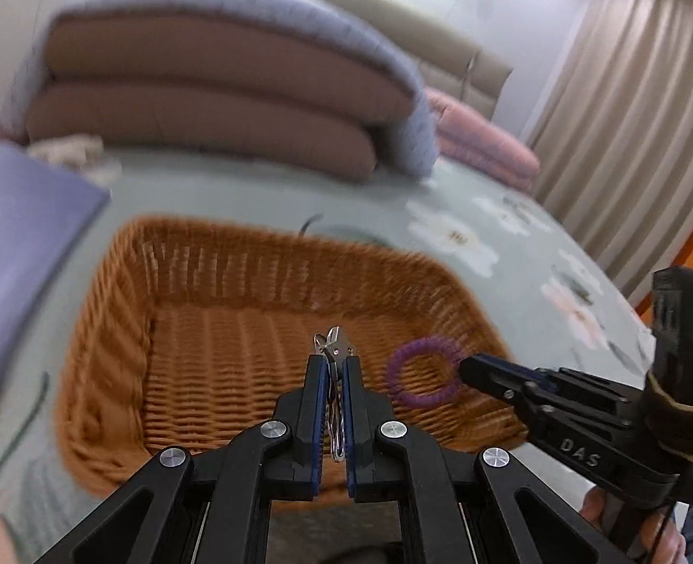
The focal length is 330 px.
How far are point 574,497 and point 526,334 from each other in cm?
23.3

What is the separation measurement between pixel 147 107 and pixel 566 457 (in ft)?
1.821

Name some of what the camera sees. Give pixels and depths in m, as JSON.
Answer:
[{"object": "brown wicker basket", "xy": [248, 262], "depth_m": 0.236}, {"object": "silver metal clip", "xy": [336, 349], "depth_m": 0.133}]

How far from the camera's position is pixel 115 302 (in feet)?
0.497

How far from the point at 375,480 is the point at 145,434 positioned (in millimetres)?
146

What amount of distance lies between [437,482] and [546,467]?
28.0 centimetres

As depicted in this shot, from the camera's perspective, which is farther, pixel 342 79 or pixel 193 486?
pixel 342 79

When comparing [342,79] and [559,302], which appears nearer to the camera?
[342,79]

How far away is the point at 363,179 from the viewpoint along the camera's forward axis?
0.569m

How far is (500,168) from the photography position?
1236 millimetres

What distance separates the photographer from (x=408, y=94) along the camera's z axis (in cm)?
51.1

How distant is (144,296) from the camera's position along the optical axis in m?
0.197

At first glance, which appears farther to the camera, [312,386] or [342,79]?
[342,79]

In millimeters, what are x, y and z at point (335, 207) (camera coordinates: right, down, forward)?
(-16, -108, 464)

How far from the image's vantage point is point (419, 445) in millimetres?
75

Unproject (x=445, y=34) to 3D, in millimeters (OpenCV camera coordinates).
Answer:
(529, -1288, 1286)

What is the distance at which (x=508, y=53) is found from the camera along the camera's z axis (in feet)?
4.966

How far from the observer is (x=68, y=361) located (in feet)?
0.343
